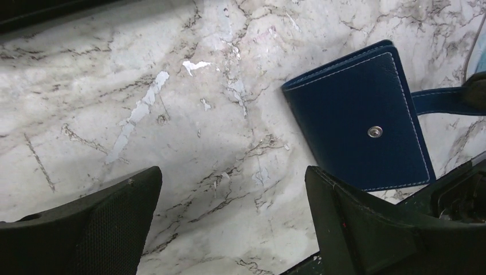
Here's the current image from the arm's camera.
To center the gripper on the card holder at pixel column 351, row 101, go left or right? Format: JSON -> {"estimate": "right"}
How far is the card holder in front of your fingers, counting only the direction they point? In cm, please. Format: JSON -> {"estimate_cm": 4}
